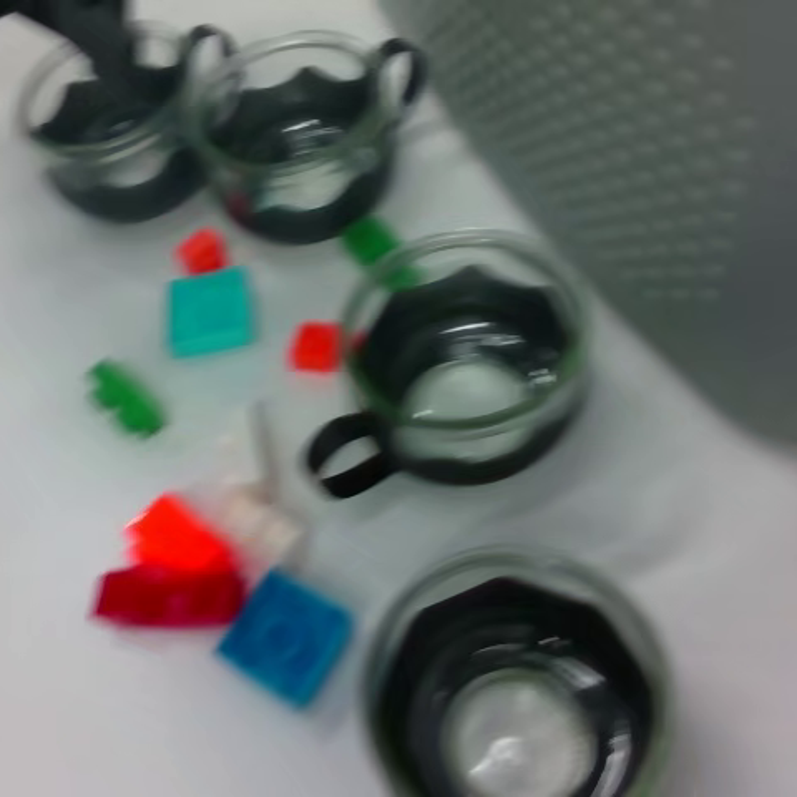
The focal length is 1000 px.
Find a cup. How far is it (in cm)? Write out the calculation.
Position in the image: (293, 120)
Edge pixels: (305, 32), (305, 243)
Apparent size = 243 - 32 = 211 px
Physical size ~ 8.3 cm
Depth = focal length * physical size / apparent size = 1000 * 8.3 / 211 = 39.3 cm
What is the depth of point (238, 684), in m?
0.306
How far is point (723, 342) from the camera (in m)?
0.286
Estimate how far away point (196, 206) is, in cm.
42.0
